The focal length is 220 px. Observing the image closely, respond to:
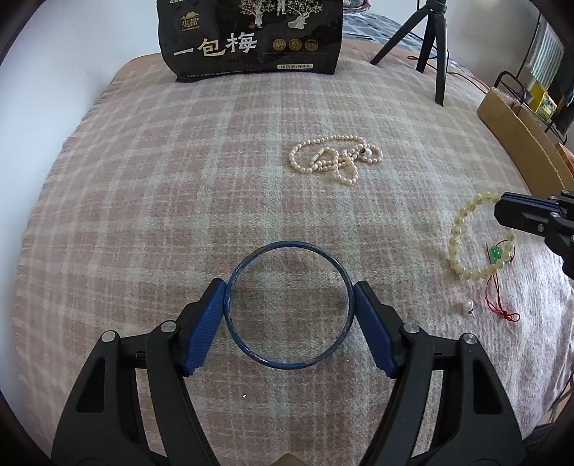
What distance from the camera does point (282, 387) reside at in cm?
9.8

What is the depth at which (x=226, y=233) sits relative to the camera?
0.137m

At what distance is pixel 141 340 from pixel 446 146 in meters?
0.291

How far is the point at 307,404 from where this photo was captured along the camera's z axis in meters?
0.093

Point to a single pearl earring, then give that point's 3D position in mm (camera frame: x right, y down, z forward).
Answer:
[467, 306], at (127, 57, 109)

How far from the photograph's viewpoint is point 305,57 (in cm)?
22.1

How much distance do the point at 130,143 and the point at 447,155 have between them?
333 millimetres

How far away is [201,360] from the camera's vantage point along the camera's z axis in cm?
7.1

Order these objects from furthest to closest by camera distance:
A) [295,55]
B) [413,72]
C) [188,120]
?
[413,72]
[295,55]
[188,120]

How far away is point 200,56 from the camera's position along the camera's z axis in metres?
0.207

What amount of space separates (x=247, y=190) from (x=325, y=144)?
0.077 metres

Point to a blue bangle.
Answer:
[288, 365]

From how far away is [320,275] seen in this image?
0.414 ft

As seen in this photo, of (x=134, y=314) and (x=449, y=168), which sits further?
(x=449, y=168)

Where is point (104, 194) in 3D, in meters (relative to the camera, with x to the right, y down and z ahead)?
(-0.169, -0.029, 0.150)

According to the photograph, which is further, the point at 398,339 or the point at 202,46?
the point at 202,46

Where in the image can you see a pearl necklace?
[333, 156]

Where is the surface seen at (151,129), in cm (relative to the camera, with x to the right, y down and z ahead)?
(-14.4, -10.2, 18.7)

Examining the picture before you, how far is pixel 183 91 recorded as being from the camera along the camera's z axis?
222mm

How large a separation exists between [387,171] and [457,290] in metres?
0.107
